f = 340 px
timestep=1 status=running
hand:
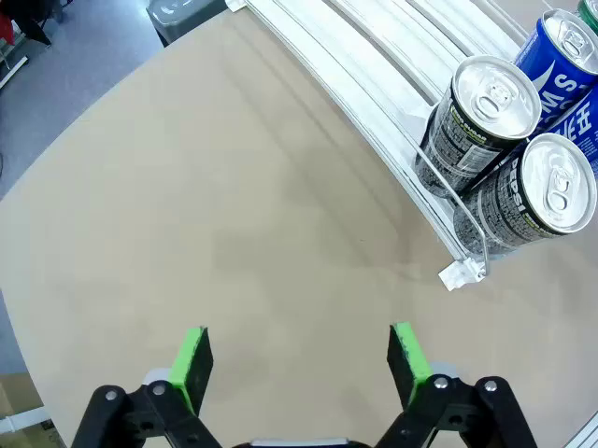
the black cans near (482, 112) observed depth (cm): 14.3
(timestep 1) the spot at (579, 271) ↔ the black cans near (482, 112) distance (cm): 21.4
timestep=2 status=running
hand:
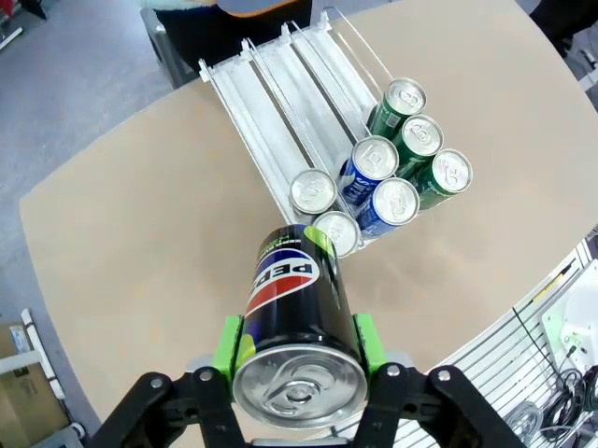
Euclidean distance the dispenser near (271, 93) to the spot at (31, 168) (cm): 169.8
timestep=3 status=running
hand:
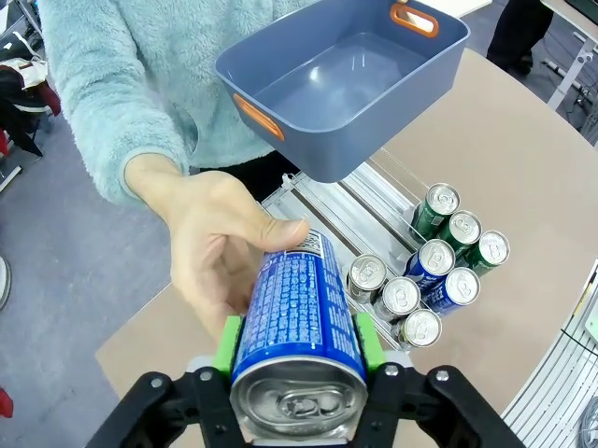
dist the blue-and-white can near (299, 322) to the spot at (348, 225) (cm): 49.8
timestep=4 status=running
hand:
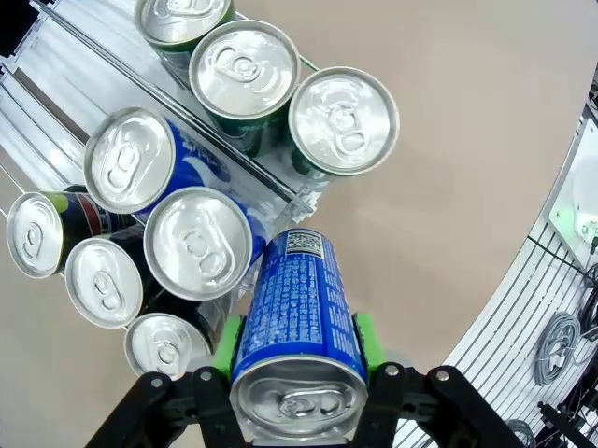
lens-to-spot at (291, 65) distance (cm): 14.9
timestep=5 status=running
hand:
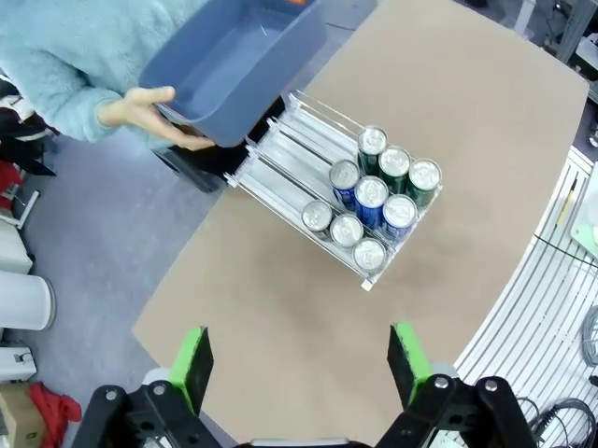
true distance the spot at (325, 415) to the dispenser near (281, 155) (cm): 55.1
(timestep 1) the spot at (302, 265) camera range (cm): 26.6
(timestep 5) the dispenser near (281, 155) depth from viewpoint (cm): 71.7
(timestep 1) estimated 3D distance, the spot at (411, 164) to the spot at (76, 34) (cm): 239.3
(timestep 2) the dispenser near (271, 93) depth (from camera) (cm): 51.2
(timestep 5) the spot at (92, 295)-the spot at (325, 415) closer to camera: spot at (325, 415)
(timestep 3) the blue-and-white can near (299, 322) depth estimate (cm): 11.3
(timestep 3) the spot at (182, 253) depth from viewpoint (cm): 18.7
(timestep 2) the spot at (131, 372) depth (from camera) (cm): 45.4
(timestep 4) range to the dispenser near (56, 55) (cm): 25.0
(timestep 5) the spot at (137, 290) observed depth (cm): 176.5
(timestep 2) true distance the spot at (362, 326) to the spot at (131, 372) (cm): 47.8
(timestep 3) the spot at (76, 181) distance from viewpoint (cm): 181.9
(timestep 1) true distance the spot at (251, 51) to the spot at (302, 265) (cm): 22.0
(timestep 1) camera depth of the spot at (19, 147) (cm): 145.6
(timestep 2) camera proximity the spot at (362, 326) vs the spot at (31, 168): spot at (362, 326)
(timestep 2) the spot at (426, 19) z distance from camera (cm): 54.5
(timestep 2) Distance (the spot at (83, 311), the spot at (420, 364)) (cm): 55.0
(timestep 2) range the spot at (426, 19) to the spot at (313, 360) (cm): 67.8
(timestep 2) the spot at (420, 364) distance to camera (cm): 46.0
